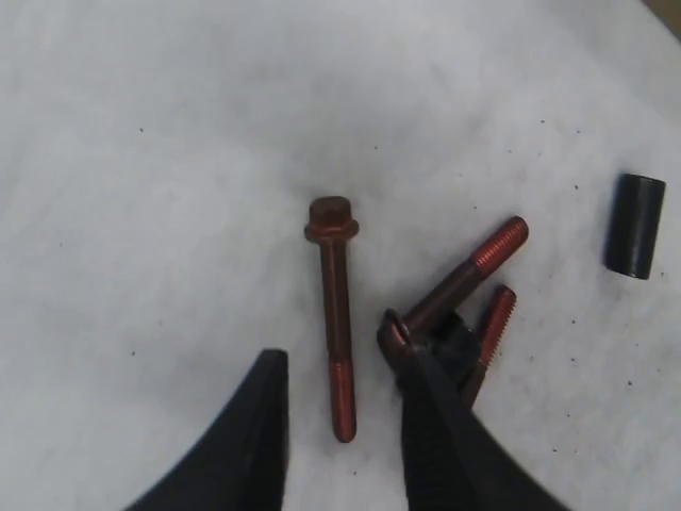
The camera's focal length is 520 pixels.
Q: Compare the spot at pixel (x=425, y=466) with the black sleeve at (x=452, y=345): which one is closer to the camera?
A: the spot at pixel (x=425, y=466)
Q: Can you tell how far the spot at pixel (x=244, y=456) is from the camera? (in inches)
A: 3.1 inches
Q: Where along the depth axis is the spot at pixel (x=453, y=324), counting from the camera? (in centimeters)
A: 21.2 centimeters
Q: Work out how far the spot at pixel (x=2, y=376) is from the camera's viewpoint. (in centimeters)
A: 17.4 centimeters
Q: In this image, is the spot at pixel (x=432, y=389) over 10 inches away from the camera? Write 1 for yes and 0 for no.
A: 0
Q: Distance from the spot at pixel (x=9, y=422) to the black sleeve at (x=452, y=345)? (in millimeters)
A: 159 millimeters
